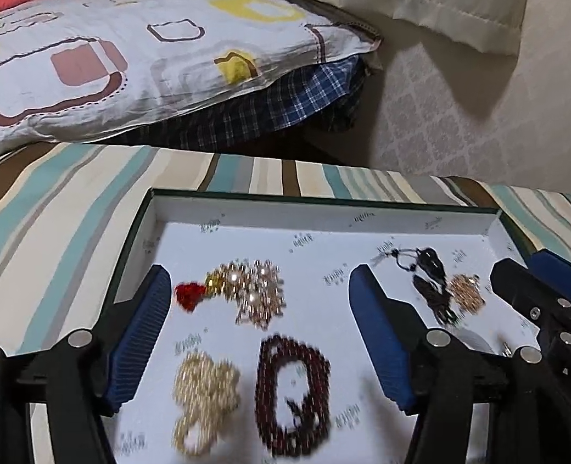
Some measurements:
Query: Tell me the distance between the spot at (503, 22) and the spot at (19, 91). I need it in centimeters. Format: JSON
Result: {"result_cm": 94.0}
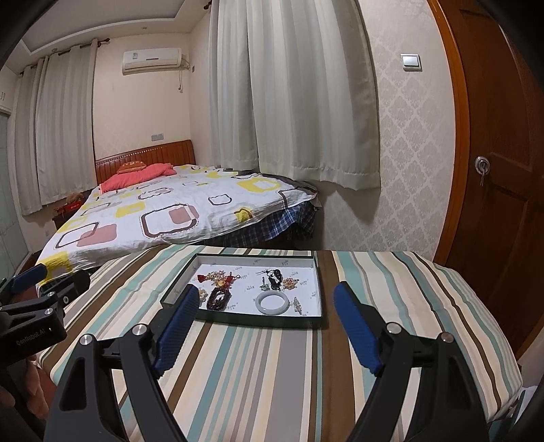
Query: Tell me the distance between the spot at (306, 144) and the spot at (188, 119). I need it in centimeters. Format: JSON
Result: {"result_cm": 234.8}
